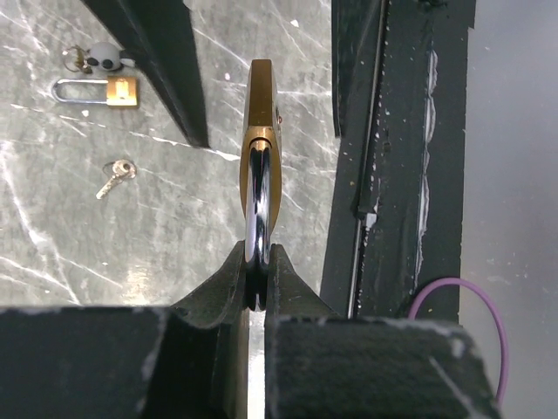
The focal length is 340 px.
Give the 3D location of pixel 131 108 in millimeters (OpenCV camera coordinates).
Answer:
(-142, -100, 329)

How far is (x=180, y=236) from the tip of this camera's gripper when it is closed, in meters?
0.192

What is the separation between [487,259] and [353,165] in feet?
0.629

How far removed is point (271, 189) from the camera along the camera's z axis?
0.391 ft

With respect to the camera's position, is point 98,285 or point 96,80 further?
point 96,80

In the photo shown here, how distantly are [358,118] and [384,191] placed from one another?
0.089 meters

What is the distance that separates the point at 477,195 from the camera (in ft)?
1.318

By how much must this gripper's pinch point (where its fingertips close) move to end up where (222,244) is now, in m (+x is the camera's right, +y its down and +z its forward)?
(-0.047, 0.014, 0.180)

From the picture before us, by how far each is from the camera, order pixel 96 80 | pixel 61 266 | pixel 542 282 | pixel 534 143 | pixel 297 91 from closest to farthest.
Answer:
1. pixel 61 266
2. pixel 96 80
3. pixel 297 91
4. pixel 542 282
5. pixel 534 143

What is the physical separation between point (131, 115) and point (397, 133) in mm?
286

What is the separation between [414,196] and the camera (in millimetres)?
382

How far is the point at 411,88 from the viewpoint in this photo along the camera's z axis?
0.405 meters

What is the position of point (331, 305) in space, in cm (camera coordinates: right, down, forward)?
(5.5, 9.6, 34.6)

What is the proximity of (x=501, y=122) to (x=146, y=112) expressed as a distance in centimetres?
42.4

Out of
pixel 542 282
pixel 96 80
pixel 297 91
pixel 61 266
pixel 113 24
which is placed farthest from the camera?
pixel 542 282

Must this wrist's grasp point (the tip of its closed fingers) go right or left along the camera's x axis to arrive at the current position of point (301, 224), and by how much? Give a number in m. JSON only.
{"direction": "right", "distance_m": 0.030}

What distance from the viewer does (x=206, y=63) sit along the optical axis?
0.355 metres

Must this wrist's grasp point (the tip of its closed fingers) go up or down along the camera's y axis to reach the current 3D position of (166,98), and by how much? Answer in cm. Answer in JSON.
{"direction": "up", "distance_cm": 6.4}

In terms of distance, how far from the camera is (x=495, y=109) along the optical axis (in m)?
0.429

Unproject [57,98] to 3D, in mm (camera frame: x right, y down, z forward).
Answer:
(-205, -105, 313)

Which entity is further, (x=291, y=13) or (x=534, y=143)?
(x=534, y=143)

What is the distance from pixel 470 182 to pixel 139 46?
15.61 inches

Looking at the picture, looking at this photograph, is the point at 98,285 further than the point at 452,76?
No

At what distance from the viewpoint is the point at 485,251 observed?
1.285ft

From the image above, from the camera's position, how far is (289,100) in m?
0.370

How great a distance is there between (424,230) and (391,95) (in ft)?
0.526

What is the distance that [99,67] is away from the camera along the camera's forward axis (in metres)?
0.317
